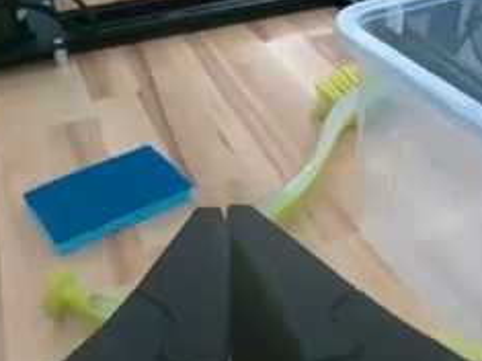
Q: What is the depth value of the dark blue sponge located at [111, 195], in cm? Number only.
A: 47
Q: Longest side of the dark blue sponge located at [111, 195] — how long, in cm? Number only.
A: 10
